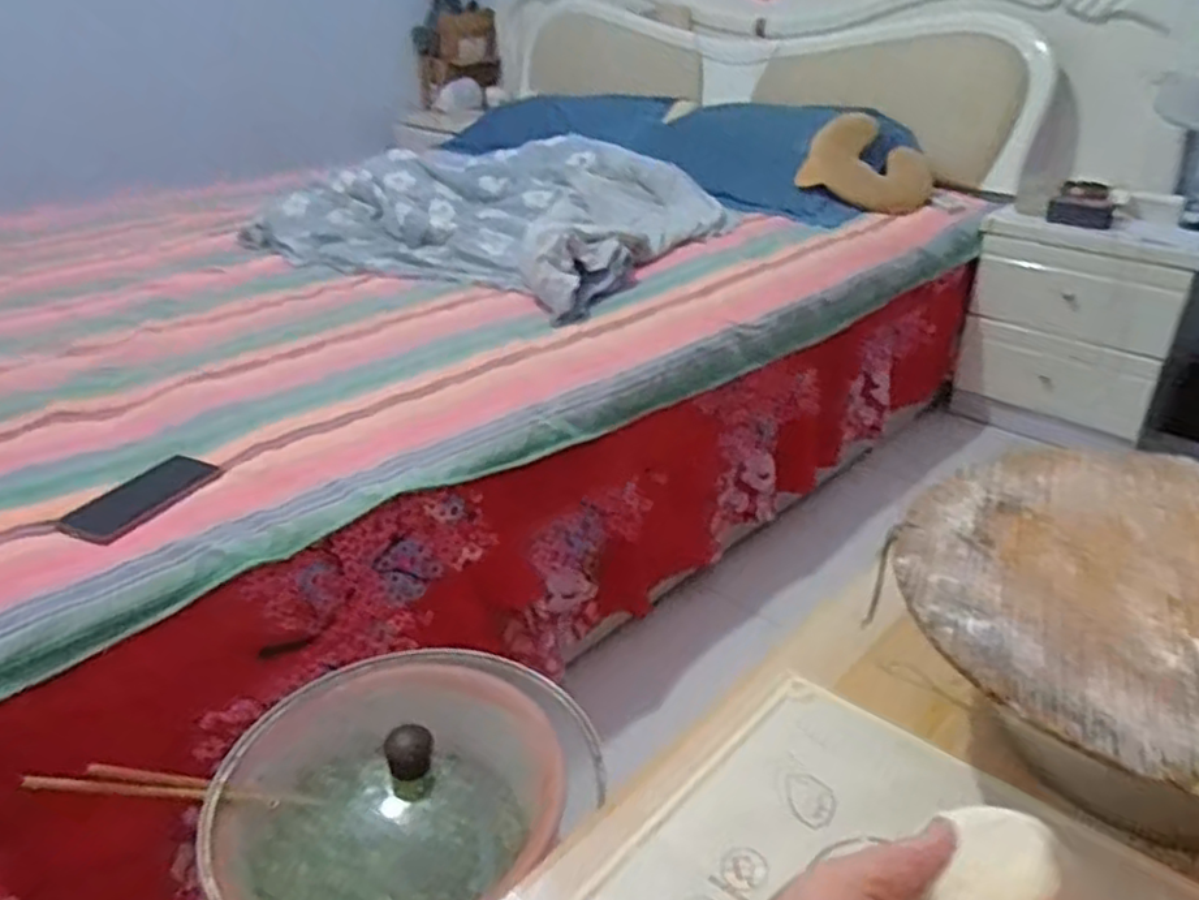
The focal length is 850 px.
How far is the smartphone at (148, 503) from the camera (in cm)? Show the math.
Opposite edges: (72, 537), (208, 462)
Physical size across the line of sight ≈ 17.6 cm
Size in the image = √((208 − 72)² + (537 − 462)²) = 155 px
Distance from the camera = focal length × physical size / size in the image = 850 × 17.6 / 155 = 96.5 cm
